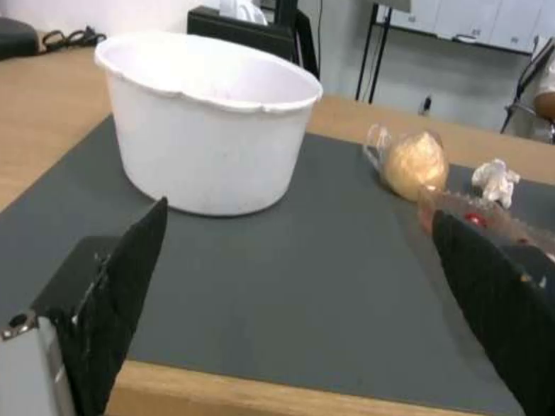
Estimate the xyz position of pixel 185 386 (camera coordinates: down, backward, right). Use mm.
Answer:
(80, -203, -55)

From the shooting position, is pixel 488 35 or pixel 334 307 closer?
pixel 334 307

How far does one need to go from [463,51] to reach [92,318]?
135.01 inches

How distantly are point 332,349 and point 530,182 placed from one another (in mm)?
534

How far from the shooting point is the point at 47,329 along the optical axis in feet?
0.237

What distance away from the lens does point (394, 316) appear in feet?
0.895

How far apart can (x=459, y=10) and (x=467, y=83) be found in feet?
1.820

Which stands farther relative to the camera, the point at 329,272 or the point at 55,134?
the point at 55,134

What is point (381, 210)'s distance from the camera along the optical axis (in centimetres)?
40.0

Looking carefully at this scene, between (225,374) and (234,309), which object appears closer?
(225,374)

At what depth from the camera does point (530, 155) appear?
719mm

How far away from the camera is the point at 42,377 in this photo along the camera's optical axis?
64mm

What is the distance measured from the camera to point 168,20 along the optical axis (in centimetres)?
74.6

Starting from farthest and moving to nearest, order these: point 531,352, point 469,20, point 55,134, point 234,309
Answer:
point 469,20
point 55,134
point 234,309
point 531,352

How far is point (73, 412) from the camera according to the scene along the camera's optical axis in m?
0.075

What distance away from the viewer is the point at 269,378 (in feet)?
0.701

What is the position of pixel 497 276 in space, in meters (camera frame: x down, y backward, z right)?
(0.013, -0.090, 0.058)

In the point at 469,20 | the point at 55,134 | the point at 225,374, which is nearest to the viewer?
the point at 225,374

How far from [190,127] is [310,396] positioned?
0.584 feet

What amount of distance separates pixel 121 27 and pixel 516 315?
0.836 m

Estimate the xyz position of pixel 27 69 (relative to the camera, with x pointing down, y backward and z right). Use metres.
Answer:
(-0.165, -0.540, -0.397)

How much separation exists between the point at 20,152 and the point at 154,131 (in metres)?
0.180

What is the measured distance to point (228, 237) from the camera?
30.8 centimetres
